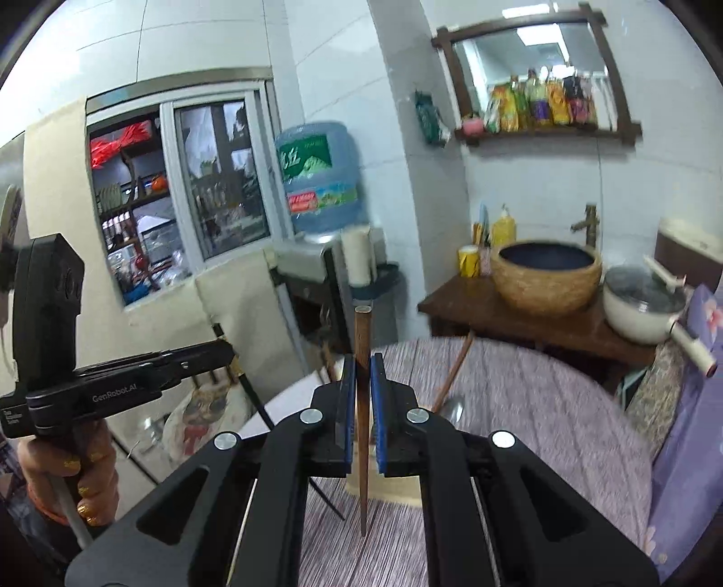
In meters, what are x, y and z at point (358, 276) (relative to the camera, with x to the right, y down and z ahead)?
(-0.013, -0.048, 0.857)

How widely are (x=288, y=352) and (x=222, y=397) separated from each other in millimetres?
436

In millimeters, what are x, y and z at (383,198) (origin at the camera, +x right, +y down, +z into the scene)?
(72, -327, 935)

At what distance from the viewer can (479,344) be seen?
2.107 ft

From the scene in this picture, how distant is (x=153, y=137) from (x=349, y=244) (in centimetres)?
92.8

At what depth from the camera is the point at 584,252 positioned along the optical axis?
0.696 metres

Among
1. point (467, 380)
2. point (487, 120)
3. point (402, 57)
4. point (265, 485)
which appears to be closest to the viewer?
point (265, 485)

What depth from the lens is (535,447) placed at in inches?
13.43

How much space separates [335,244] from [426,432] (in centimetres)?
81.3

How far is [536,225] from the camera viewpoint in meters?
0.925

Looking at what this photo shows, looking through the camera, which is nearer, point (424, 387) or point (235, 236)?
point (424, 387)

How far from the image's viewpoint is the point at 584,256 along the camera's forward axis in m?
0.692

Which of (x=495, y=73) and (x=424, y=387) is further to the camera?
(x=495, y=73)

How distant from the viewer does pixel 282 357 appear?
1.166 meters

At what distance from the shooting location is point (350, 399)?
0.092 metres

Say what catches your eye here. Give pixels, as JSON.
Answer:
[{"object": "brown wooden chopstick", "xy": [362, 407]}, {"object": "spoon", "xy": [452, 411]}]

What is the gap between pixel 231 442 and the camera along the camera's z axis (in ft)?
0.213

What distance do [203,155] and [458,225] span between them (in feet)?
3.512
